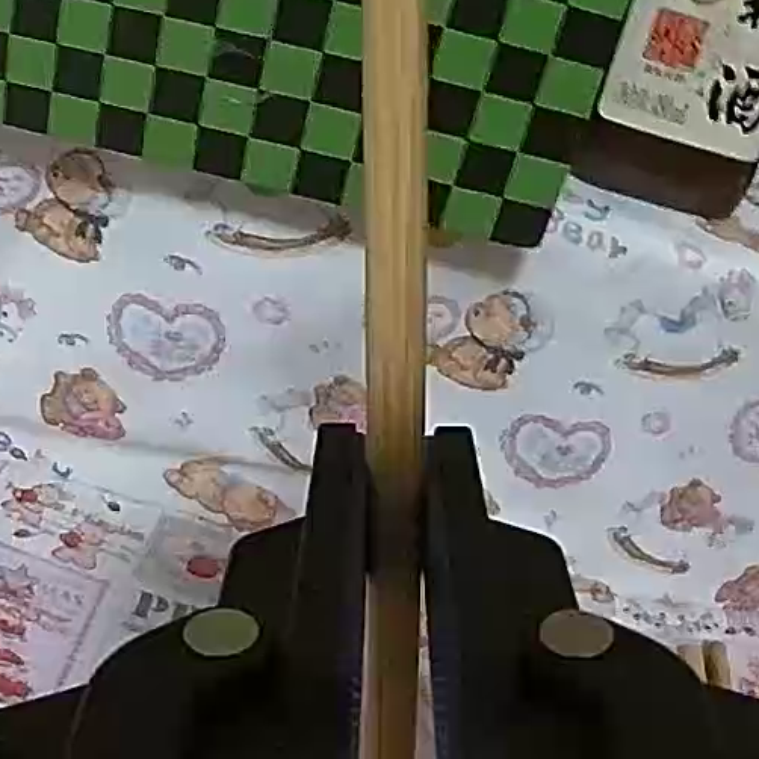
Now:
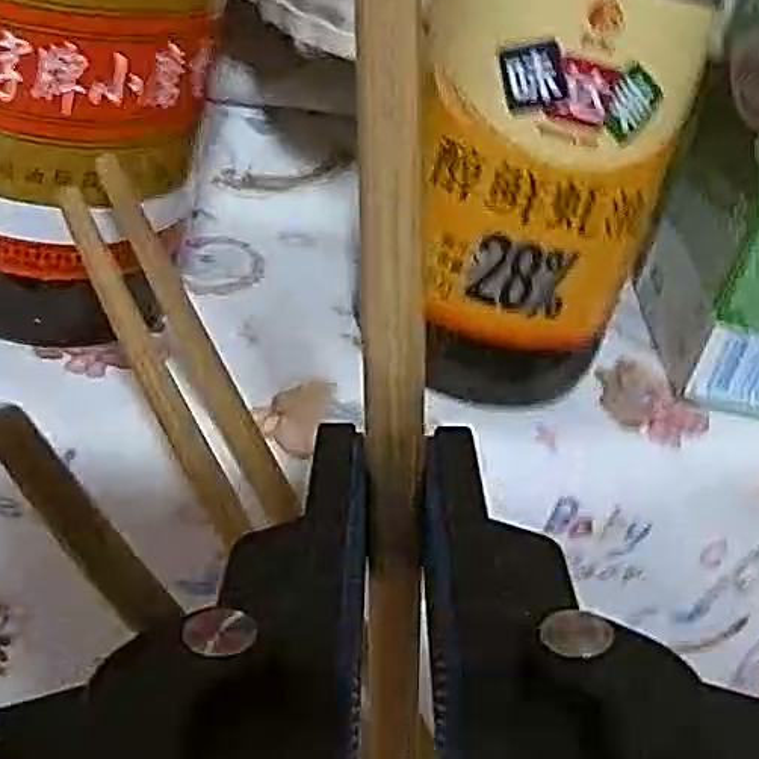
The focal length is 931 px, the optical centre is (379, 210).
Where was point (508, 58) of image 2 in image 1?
out of view
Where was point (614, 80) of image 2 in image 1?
out of view
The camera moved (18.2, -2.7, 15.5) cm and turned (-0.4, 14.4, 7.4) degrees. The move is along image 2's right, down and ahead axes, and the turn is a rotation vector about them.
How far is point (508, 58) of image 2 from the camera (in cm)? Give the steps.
Match in image 1: out of view, so can't triangulate
Depth by eye ≈ 17.8 cm
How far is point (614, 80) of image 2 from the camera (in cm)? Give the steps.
Match in image 1: out of view, so can't triangulate
Depth by eye ≈ 17.5 cm
